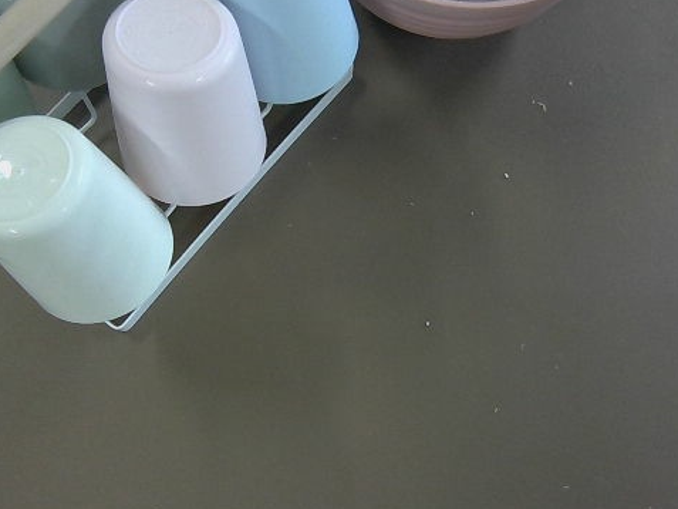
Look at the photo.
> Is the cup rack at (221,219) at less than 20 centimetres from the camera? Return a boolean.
False
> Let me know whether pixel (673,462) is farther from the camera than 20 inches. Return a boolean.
False
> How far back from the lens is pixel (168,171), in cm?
About 31.8 centimetres
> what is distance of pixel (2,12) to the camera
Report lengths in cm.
About 29.2 centimetres
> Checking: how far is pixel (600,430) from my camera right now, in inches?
About 15.9 inches
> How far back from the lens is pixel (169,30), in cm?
About 28.1 centimetres
